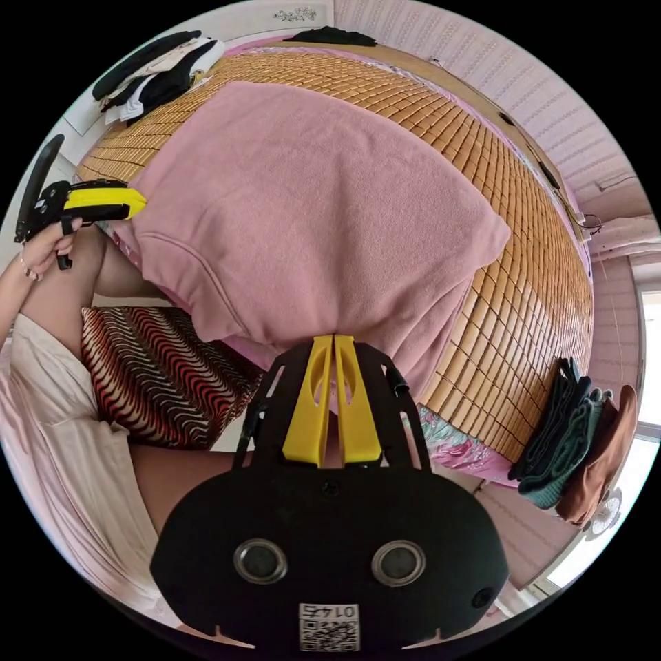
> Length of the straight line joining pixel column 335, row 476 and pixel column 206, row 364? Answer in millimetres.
Just about 391 mm.
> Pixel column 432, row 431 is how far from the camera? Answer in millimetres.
I'd estimate 227 mm.
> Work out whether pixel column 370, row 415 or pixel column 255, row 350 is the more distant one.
Pixel column 255, row 350 is the more distant one.
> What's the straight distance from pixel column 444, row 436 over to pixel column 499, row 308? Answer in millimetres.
209 mm
